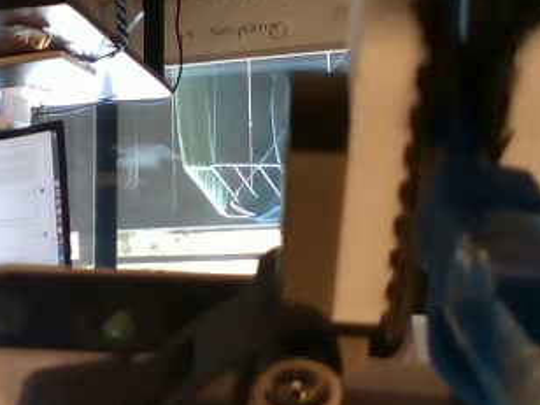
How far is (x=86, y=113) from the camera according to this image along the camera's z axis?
255.1 cm

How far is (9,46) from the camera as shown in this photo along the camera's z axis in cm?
187.8

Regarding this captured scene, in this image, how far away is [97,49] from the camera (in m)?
1.940

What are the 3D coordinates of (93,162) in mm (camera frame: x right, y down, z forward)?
(-424, -98, 2550)

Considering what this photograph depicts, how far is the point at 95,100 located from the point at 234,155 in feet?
1.496

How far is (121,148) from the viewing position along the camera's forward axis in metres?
2.628

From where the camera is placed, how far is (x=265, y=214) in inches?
101.17

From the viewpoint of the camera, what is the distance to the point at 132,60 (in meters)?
2.035

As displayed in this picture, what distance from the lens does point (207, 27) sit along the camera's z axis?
2.501 meters

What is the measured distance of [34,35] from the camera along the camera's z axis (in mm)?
1830

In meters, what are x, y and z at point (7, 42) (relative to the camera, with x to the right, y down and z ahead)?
(-0.463, -0.283, 1.866)

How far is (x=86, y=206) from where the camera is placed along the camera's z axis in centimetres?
253.1

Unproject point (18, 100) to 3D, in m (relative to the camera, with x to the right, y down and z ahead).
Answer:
(-0.518, -0.210, 2.173)

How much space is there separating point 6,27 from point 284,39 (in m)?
0.839
